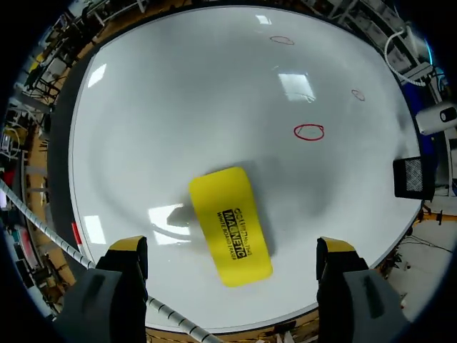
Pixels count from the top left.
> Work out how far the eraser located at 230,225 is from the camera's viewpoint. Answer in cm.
Maybe 11.6 cm.
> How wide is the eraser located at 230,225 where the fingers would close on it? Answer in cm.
4.6 cm
